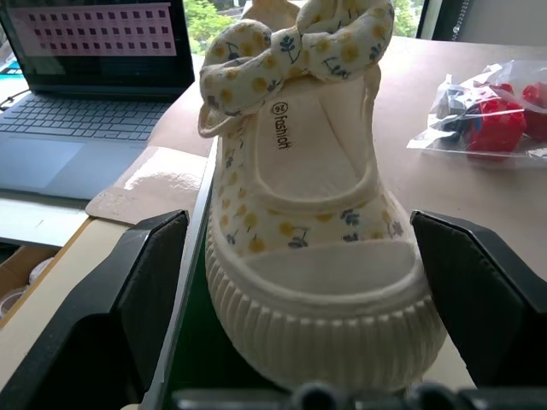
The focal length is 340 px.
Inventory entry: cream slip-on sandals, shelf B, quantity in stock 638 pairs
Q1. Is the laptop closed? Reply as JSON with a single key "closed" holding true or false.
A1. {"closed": false}

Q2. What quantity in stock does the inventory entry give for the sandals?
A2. 638 pairs

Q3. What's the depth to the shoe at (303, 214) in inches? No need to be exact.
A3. 4 inches

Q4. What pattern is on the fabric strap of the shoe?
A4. It has a print of small yellow and dark blue flowers or fruit on a pale background.

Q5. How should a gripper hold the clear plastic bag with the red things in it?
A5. Gently pinch a loose fold of plastic.

